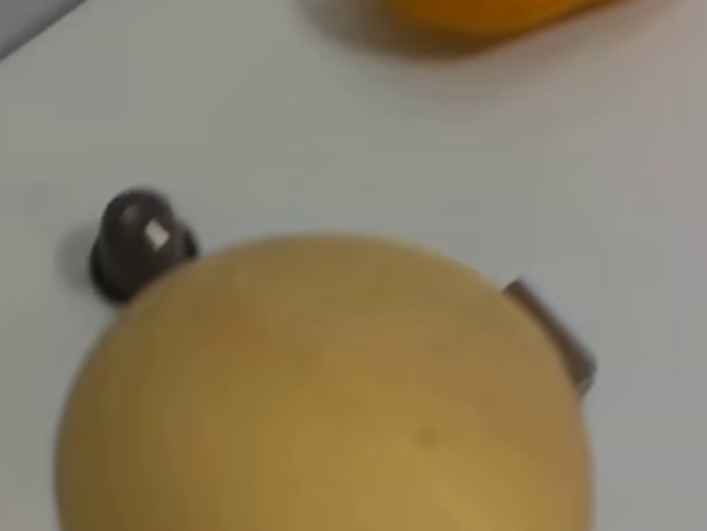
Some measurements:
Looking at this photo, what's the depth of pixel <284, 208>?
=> 46.7 cm
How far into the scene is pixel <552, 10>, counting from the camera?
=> 48.0 cm
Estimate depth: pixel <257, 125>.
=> 48.1 cm
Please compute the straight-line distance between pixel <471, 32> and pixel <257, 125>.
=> 8.1 cm
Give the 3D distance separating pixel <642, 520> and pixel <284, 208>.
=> 14.4 cm
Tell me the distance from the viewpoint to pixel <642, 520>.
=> 42.8 cm
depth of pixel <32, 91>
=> 48.1 cm
